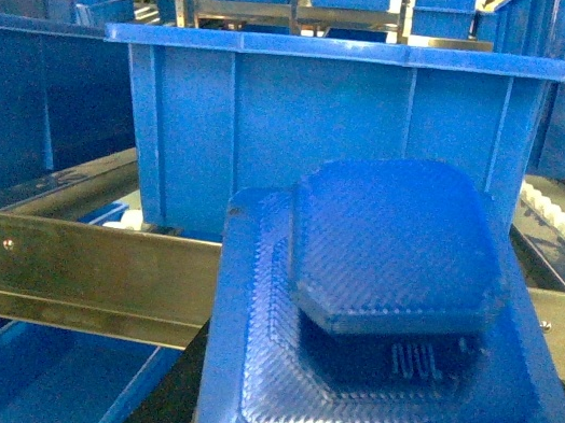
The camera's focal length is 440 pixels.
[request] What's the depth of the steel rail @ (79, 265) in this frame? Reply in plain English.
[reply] Its depth is about 35.6 cm.
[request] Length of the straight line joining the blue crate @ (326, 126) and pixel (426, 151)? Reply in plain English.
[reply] It comes to 7.8 cm.
